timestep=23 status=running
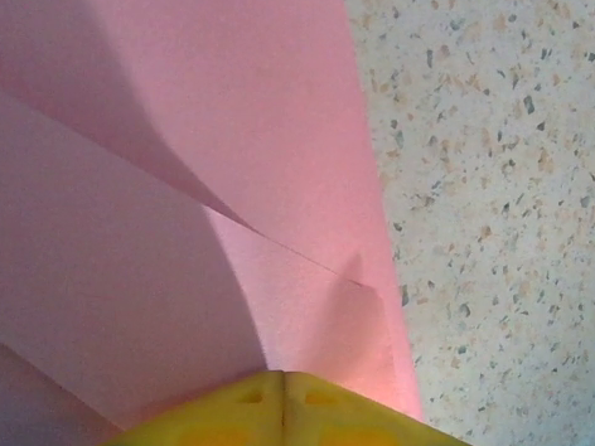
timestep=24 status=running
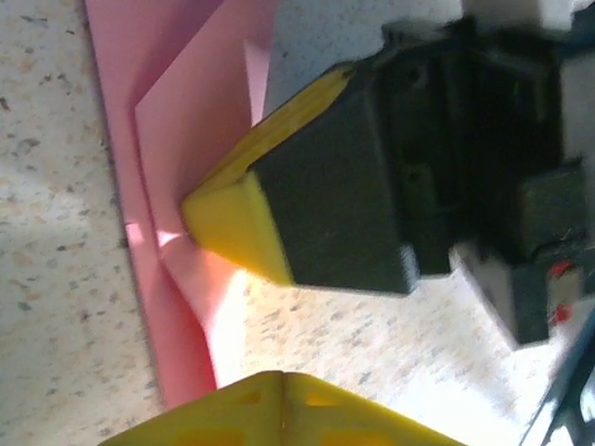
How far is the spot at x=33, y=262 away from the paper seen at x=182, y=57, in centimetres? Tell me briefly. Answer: About 8.0 cm apart.
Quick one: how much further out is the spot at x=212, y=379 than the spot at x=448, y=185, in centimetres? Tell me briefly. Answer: The spot at x=212, y=379 sits 2.3 cm further back.
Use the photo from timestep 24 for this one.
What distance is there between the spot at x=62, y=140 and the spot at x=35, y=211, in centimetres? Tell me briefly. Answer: Roughly 2.1 cm.
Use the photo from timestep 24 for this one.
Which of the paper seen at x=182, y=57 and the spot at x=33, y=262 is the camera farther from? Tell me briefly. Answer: The paper seen at x=182, y=57 is the more distant one.
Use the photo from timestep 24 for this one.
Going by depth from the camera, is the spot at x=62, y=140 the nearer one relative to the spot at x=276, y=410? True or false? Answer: false
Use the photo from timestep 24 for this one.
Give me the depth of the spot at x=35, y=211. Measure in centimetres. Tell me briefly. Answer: I'd say 12.6 cm.
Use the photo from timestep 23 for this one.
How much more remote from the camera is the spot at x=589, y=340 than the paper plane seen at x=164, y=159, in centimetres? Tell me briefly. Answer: Roughly 8.4 cm.
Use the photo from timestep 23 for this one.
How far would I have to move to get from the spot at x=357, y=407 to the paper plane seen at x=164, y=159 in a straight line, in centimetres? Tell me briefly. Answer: approx 4.8 cm
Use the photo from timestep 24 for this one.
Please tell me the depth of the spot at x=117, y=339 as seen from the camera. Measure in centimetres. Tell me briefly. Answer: Somewhere near 13.6 cm.
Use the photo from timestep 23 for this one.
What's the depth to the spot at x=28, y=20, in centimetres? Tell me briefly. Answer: Around 6.1 cm.
